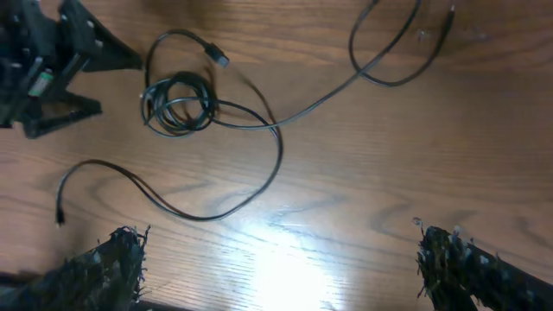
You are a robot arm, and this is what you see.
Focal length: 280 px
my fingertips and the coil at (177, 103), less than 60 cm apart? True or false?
True

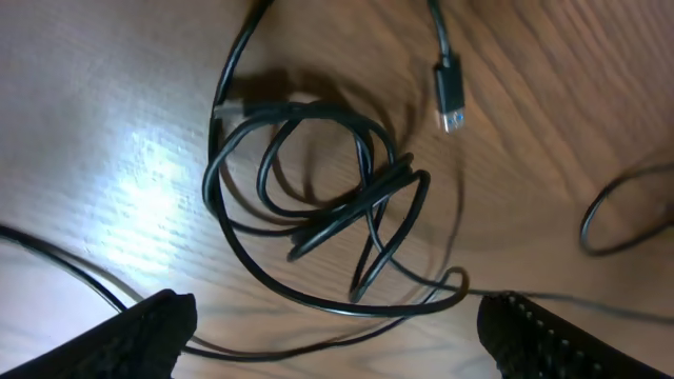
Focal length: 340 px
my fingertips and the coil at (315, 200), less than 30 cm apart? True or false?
True

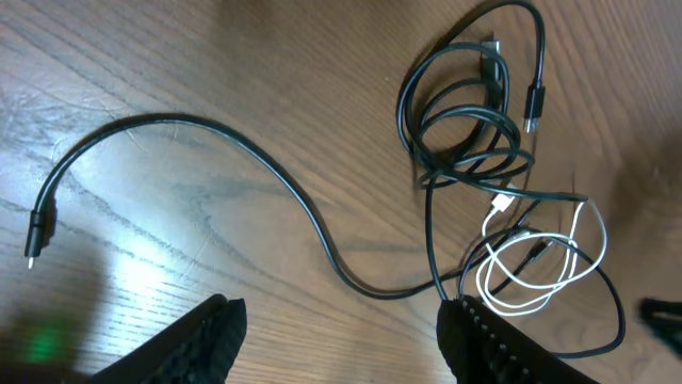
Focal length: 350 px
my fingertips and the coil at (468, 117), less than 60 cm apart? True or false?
True

